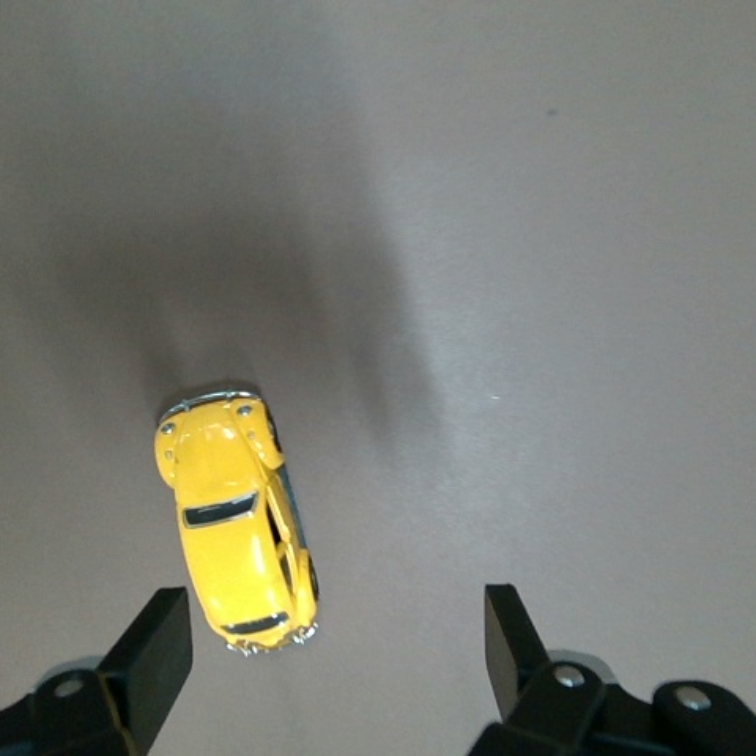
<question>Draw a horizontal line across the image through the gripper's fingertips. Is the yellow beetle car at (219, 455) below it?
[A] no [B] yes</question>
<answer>A</answer>
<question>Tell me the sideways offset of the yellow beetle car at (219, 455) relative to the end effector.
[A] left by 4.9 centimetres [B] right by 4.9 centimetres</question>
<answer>A</answer>
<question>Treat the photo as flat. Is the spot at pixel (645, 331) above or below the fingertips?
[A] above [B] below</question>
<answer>A</answer>
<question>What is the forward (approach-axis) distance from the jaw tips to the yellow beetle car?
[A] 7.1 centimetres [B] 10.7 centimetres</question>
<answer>A</answer>
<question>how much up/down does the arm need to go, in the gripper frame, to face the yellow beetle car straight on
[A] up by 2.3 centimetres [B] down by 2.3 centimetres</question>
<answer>A</answer>
